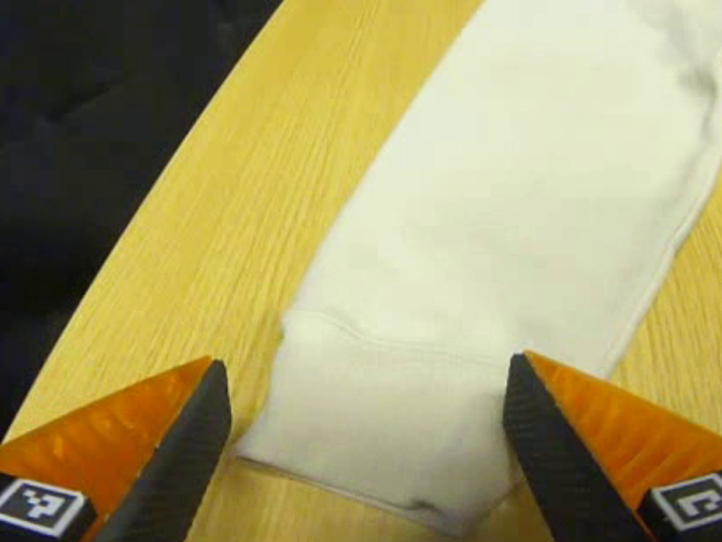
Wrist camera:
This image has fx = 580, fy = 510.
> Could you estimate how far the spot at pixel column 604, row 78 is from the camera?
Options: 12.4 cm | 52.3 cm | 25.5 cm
25.5 cm
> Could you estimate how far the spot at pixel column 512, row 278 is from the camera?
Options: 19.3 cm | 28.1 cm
19.3 cm
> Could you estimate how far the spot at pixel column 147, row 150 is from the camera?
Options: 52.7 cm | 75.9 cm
75.9 cm
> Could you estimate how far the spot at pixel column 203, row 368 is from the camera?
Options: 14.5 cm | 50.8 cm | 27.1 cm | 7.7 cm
14.5 cm
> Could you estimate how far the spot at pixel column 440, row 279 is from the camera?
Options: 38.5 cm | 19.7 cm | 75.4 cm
19.7 cm
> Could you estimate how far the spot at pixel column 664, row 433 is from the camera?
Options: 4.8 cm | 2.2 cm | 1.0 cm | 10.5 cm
10.5 cm
